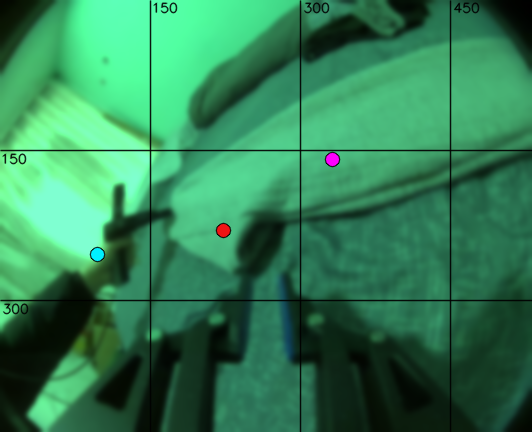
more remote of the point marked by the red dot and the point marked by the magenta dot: The point marked by the red dot
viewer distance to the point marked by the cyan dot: 30.5cm
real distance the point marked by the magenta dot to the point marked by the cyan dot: 44.2cm
